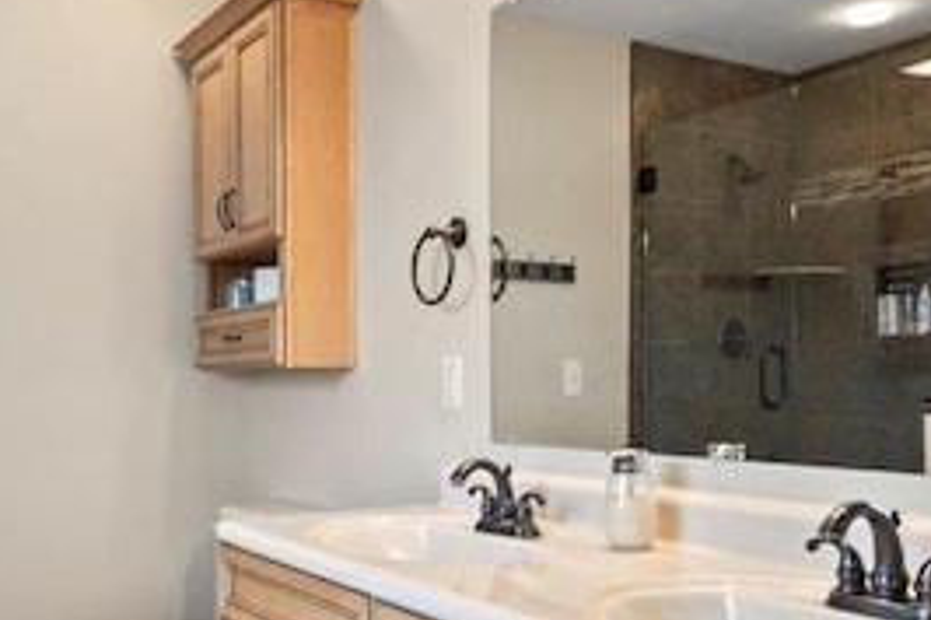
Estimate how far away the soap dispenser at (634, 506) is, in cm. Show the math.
Edges: (631, 448), (631, 550)
Actual size ≈ 16.9 cm
Size in pixels = 550 - 448 = 102 px
Focal length ≈ 1010 px
Depth = focal length * actual size / size in pixels = 1010 * 16.9 / 102 = 167.3 cm
